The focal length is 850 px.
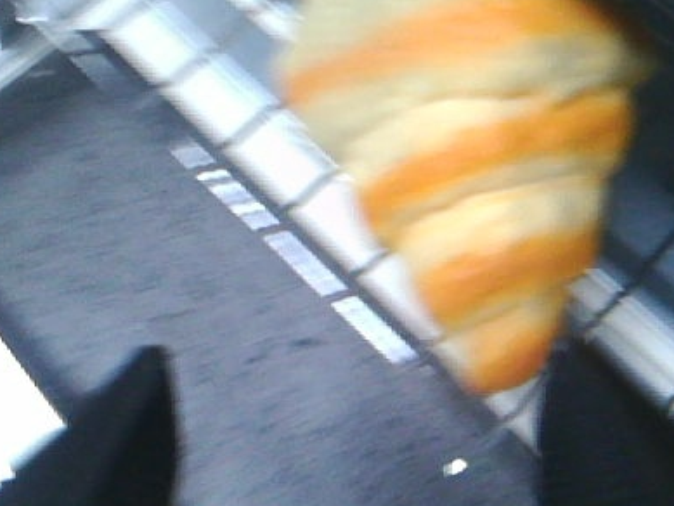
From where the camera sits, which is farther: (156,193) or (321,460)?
(156,193)

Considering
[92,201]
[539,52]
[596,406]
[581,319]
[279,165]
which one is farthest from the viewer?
[92,201]

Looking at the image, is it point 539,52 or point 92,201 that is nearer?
point 539,52

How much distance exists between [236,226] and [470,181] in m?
0.13

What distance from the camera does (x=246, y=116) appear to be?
0.862 feet

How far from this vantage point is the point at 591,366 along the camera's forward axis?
0.10 meters

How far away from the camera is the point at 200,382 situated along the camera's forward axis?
267 millimetres

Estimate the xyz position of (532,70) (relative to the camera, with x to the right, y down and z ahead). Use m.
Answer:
(0.039, -0.036, 0.165)

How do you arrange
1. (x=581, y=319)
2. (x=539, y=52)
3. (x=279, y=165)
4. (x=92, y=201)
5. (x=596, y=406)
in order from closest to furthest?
(x=596, y=406) → (x=539, y=52) → (x=581, y=319) → (x=279, y=165) → (x=92, y=201)

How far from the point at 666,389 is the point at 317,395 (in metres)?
0.10

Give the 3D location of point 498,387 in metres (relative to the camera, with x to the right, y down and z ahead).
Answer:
(0.035, 0.029, 0.186)

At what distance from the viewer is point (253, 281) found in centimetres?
27.8

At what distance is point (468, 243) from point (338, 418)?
0.354ft

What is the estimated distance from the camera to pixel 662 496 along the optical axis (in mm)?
77

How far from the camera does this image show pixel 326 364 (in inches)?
10.61

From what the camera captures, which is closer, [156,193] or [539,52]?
[539,52]

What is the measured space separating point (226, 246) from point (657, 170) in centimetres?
13.9

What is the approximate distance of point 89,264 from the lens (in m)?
0.28

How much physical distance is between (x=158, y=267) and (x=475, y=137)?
0.14 metres

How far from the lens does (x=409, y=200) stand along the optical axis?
17.7 centimetres

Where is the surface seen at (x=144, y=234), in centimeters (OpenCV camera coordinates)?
(-6.3, -0.6, 28.3)

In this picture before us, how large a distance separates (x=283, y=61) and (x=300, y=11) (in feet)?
0.04

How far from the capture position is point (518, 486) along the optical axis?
259 millimetres
